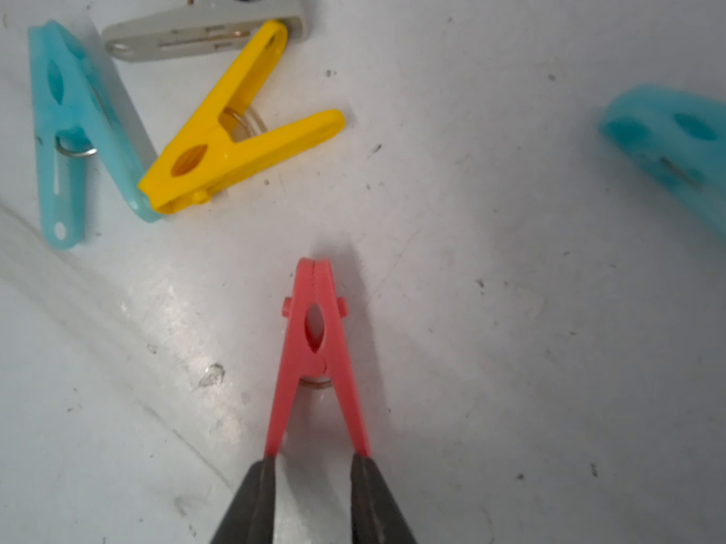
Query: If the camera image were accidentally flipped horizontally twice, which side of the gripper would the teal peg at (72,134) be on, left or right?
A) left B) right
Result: A) left
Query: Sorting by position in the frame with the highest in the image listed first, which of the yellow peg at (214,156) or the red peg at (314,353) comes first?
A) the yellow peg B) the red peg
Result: A) the yellow peg
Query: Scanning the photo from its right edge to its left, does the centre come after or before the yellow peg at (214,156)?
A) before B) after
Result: A) before
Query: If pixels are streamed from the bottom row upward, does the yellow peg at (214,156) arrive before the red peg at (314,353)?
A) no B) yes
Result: A) no
